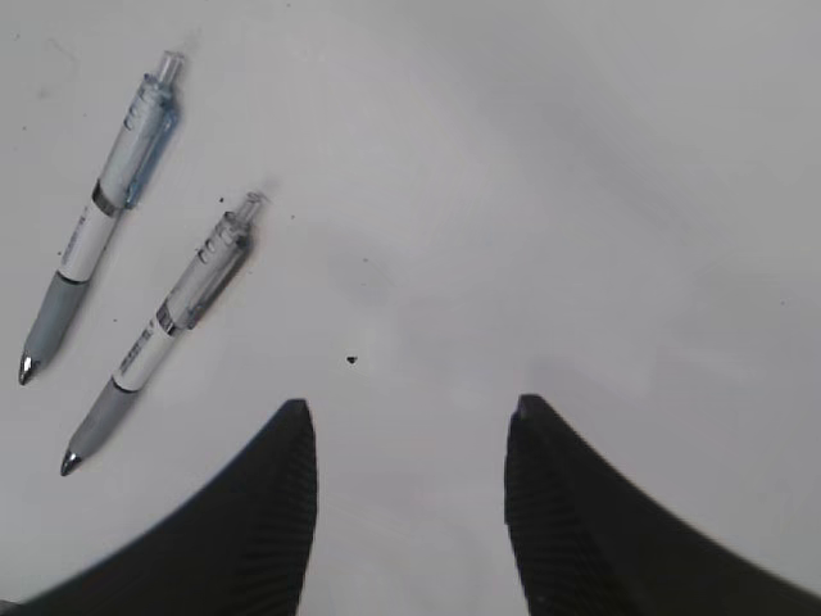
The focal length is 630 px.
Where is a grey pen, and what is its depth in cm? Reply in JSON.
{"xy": [149, 122], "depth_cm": 23.0}
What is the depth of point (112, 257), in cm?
25.0
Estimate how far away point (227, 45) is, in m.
0.224
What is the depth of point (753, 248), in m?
0.205
